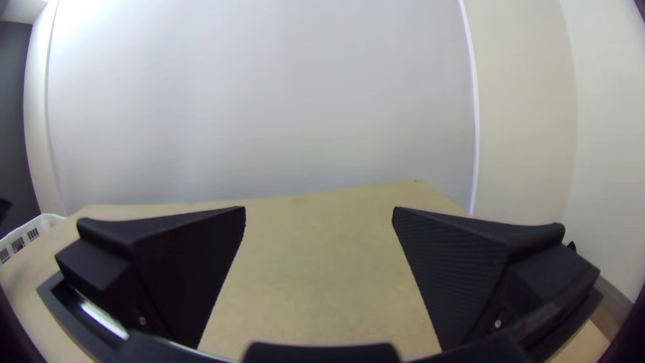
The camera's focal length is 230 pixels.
Operator: In three-dimensional space, how far apart are the spot at (x=431, y=90) and the spot at (x=351, y=8)? Round it.
Robot: About 0.33 m.
Operator: In three-dimensional space, how far apart are the spot at (x=195, y=209) and the spot at (x=222, y=199)? Round it.
Robot: About 0.14 m.
Operator: In three-dimensional space, how far apart are the spot at (x=355, y=305) and the spot at (x=329, y=245)? Round it.
Robot: About 0.13 m.
Operator: Check whether the distance from the camera to the spot at (x=355, y=305) is below 0.5 m. (yes/no)
Robot: Yes.
Operator: When you look at this picture and think about how far things are from the camera, which would you say is nearer, the spot at (x=195, y=209) or the spot at (x=431, y=90)?
Robot: The spot at (x=195, y=209).
